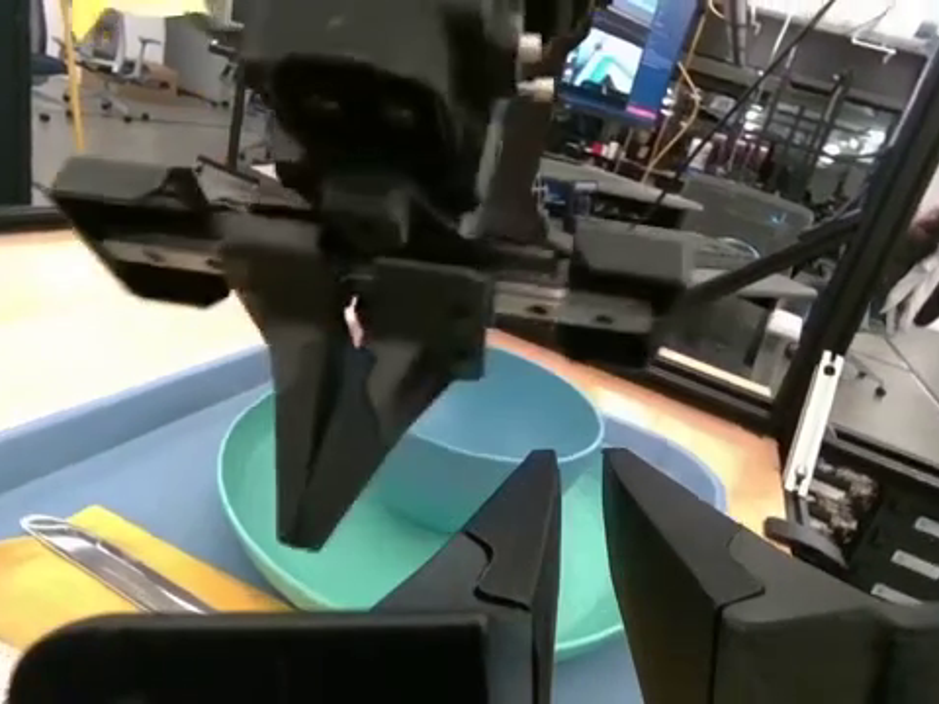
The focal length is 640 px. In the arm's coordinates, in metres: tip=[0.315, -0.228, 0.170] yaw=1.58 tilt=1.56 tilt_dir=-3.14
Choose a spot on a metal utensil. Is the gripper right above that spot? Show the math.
Metal utensil: pixel (100, 558)
Where the gripper would land: below the image
Gap right in the image ≈ -0.137 m
Gap up in the image ≈ 0.128 m
Image right, in the arm's axes = (cos(yaw), sin(yaw)) = (cos(1.58), sin(1.58)) = (-0.009, 1.000)
Image up, in the arm's axes = (-sin(yaw), cos(yaw)) = (-1.000, -0.009)
Move = gap right × image right + gap up × image up = -0.137 × (-0.009, 1.000) + 0.128 × (-1.000, -0.009) = (-0.127, -0.138) m
New position = tip + move = (0.315, -0.228) + (-0.127, -0.138) = (0.188, -0.366) m
Distance to move = √((-0.127)² + (-0.138)²) = 0.188 m
Lined up (within 0.02 m)? 0.188 ≥ 0.02, so no
